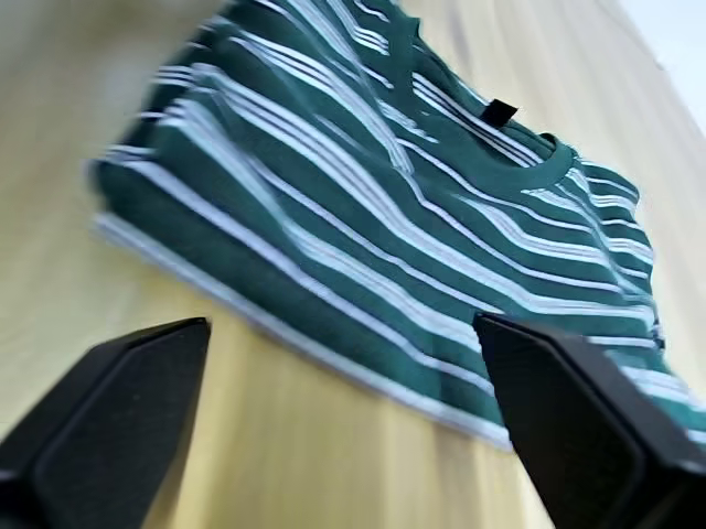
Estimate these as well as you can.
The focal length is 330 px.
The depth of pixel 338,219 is 14 cm.
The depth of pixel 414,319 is 14 cm.
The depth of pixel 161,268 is 11 cm.
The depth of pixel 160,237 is 11 cm.
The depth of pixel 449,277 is 15 cm.
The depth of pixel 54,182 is 11 cm.
